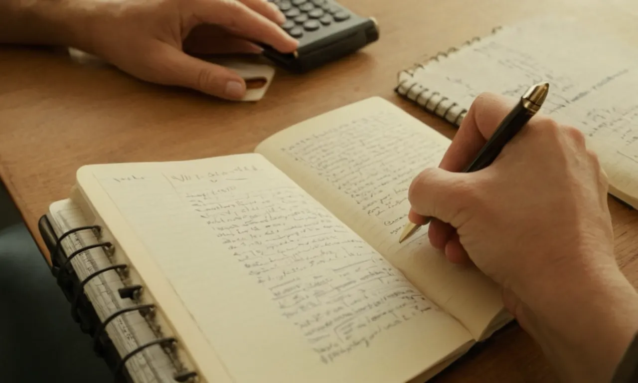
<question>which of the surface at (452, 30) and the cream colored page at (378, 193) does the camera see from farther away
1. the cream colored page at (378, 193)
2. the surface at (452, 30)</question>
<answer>2</answer>
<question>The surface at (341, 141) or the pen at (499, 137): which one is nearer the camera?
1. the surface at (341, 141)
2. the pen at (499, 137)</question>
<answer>2</answer>
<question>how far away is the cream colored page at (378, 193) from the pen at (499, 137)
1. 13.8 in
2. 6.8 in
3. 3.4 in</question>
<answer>3</answer>
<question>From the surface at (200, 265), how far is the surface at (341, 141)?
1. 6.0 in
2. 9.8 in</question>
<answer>1</answer>
